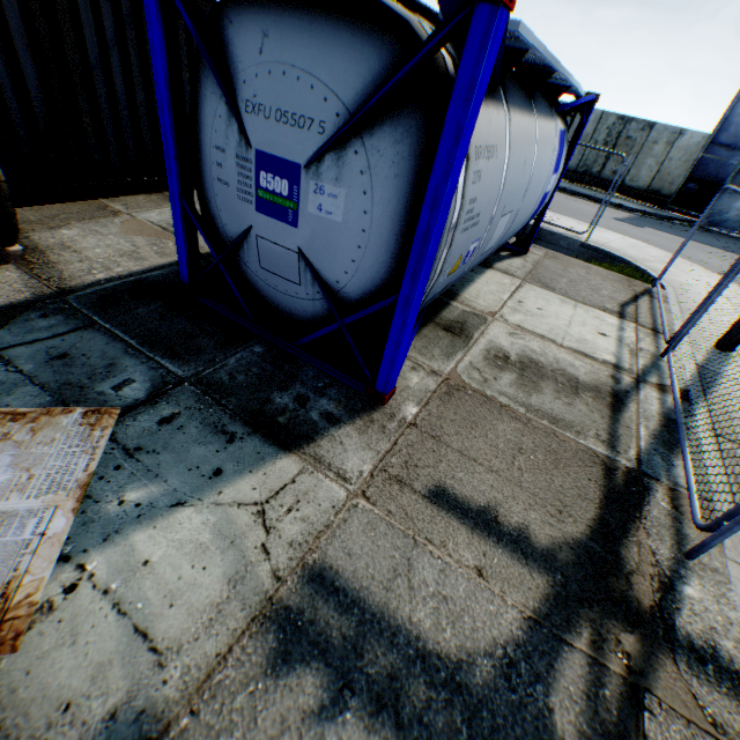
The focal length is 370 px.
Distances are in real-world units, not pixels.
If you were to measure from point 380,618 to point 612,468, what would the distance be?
2.70 metres

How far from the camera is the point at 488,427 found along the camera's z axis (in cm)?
370

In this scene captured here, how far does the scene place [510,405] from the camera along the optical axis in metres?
4.04

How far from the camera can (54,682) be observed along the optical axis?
174 cm

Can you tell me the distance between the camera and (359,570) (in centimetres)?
239

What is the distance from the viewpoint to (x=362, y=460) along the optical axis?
3082 mm

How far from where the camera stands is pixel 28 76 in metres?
5.02

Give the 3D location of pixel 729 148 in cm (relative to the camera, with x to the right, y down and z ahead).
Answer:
(1680, -1036, 1731)

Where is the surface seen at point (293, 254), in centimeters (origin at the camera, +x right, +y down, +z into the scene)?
(-71, -105, 339)

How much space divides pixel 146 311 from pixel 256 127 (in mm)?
2330

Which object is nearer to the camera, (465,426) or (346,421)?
(346,421)

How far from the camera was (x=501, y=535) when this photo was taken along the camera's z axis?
2.78 m

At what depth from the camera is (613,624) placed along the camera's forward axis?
2.43 meters

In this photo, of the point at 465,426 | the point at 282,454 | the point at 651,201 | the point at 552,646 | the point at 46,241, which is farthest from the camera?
the point at 651,201

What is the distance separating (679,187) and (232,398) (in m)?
24.8

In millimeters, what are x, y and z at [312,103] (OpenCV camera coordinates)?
(-420, -1956, 2715)

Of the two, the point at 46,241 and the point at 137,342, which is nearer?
the point at 137,342

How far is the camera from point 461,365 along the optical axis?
446cm

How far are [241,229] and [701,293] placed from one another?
10512 millimetres

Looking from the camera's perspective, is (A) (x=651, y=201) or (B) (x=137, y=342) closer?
(B) (x=137, y=342)

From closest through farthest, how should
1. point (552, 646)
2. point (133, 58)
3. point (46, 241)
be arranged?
point (552, 646) → point (46, 241) → point (133, 58)

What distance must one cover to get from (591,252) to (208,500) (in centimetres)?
1174

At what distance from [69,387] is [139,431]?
2.66 feet
